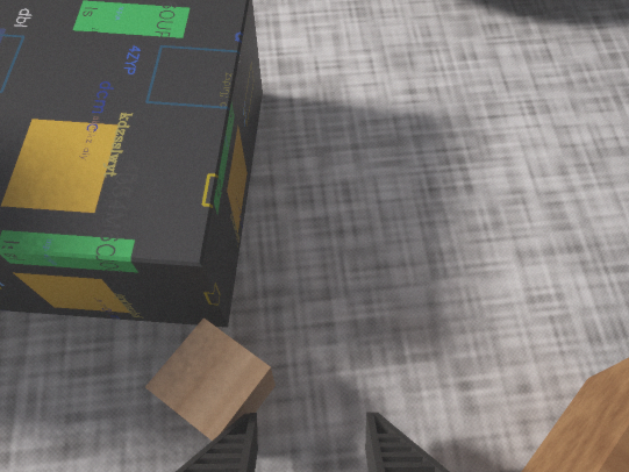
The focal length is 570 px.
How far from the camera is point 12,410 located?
178 millimetres

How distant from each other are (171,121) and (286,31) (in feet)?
0.351

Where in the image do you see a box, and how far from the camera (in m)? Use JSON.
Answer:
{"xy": [65, 150], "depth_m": 0.159}

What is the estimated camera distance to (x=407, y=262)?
0.662 feet

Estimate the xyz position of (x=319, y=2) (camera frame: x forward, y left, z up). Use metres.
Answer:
(0.259, -0.002, 0.105)

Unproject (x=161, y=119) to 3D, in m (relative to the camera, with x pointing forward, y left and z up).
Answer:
(0.164, 0.044, 0.033)

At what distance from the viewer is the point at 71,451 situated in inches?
6.81

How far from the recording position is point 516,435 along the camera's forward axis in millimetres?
176

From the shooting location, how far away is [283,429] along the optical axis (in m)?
0.176

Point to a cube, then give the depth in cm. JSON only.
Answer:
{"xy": [212, 380], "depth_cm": 15.8}

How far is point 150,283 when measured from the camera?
15.8cm

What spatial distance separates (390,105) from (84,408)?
0.518 feet

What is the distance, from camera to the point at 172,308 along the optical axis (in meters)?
0.177

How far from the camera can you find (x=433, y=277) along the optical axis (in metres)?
0.199
